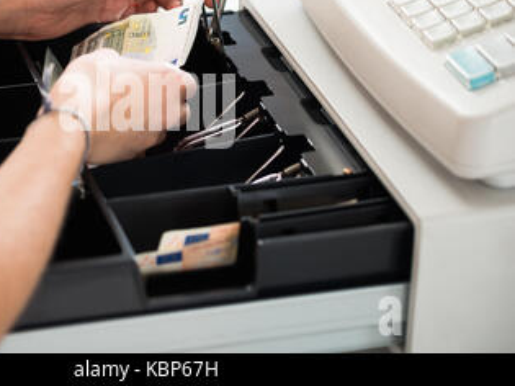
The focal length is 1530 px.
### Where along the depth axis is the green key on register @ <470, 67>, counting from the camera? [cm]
93.3 cm

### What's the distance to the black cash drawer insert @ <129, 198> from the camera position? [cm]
94.9 cm

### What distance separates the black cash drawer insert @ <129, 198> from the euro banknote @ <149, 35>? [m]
0.210 m

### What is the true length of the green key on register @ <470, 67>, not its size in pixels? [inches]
1.2 in

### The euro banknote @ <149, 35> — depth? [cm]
112.6 cm

